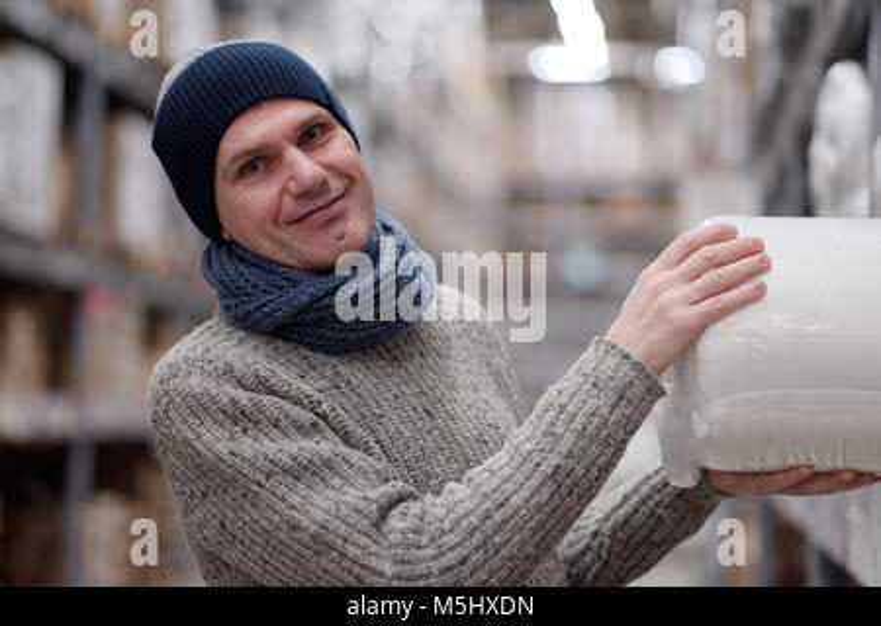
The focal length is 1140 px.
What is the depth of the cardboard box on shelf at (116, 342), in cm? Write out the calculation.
Edges: (115, 290), (111, 395)
Real span ≈ 32.9 cm
Span in pixels = √((115 - 111)² + (395 - 290)²) = 105 px
Depth = focal length · real span / span in pixels = 1140 · 32.9 / 105 = 357.2 cm
